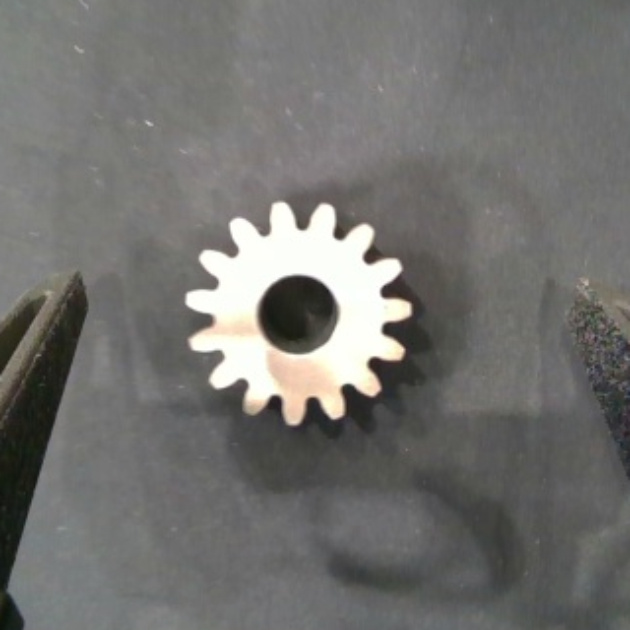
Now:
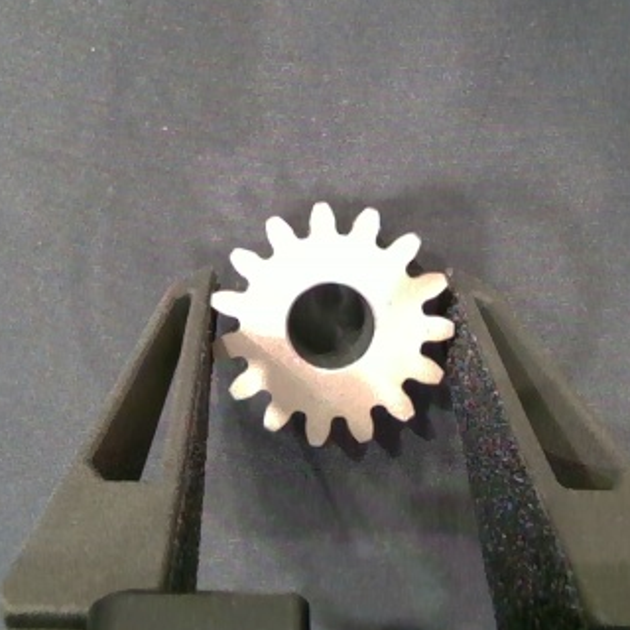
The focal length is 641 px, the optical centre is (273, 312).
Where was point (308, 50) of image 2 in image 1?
[281, 47]
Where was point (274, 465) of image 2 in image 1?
[260, 437]
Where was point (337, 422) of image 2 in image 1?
[311, 402]
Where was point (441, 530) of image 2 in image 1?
[417, 493]
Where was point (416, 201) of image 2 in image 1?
[386, 188]
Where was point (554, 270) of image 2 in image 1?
[516, 249]
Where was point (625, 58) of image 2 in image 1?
[577, 49]
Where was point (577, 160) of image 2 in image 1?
[535, 146]
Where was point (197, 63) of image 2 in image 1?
[178, 62]
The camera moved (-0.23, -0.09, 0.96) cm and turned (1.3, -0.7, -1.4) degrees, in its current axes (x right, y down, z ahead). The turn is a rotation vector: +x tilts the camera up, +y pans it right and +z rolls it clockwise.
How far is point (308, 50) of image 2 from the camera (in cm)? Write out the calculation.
Match in image 1: (281, 47)
Lens distortion: small
Without the rotation = (281, 47) rotated by (-1.3, 0.7, 1.4) degrees = (295, 64)
Disparity in y = 64 - 50 = 14 px
Pixels from centre = 64 - 312 = -248 px
Depth = (focal length * move down - pixels from centre * move ahead) / disparity = (641 * (-0.09) - (-248) * 0.96) / 14 = (-57.69 - (-238.08)) / 14 = 180.39 / 14 = 12.9 cm
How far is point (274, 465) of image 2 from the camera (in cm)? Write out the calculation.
Match in image 1: (260, 437)
Lens distortion: small
Without the rotation = (260, 437) rotated by (-1.3, 0.7, 1.4) degrees = (265, 452)
Disparity in y = 452 - 465 = -13 px
Pixels from centre = 452 - 312 = 140 px
Depth = (focal length * move down - pixels from centre * move ahead) / disparity = (641 * (-0.09) - 140 * 0.96) / (-13) = (-57.69 - 134.4) / (-13) = -192.09 / (-13) = 14.8 cm
